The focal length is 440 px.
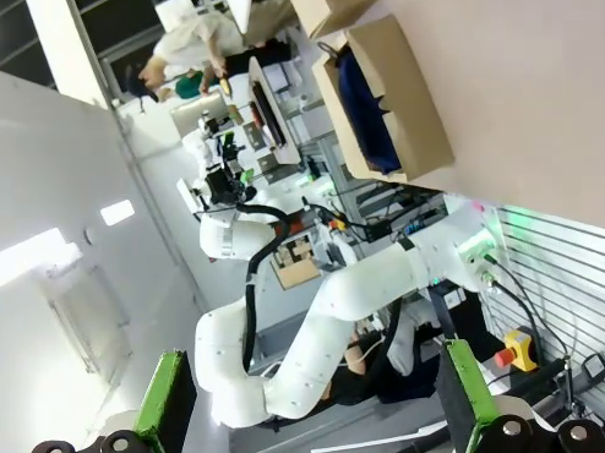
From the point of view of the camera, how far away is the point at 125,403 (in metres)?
2.85

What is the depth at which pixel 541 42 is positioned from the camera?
13.92 inches

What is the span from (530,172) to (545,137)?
0.06 meters

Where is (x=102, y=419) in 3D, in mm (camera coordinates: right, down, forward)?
(-1291, 1239, 2495)

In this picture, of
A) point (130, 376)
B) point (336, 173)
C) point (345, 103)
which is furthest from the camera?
point (130, 376)

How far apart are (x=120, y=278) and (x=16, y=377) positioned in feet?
6.36

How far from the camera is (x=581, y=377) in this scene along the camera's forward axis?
0.68 metres

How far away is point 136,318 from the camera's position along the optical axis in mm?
3761

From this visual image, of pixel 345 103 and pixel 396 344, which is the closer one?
pixel 345 103

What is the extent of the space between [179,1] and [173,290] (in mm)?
3565

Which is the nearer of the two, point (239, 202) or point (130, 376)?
point (239, 202)

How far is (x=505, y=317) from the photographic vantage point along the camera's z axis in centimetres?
99.6

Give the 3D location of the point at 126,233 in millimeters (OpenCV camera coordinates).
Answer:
(-1875, 61, 4522)

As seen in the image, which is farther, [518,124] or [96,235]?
[96,235]

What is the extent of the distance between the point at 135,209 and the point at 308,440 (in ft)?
10.73

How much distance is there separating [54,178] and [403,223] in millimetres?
2893

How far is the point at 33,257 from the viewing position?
2.65 metres

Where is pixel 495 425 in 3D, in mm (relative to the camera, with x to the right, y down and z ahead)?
(46, 47, 92)

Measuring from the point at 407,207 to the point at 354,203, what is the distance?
43.0 centimetres

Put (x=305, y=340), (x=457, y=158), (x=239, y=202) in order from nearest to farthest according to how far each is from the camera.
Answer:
1. (x=457, y=158)
2. (x=305, y=340)
3. (x=239, y=202)

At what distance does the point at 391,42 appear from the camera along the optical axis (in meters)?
0.61

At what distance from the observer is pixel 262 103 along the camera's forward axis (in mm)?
2498

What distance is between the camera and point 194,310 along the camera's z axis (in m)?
5.42
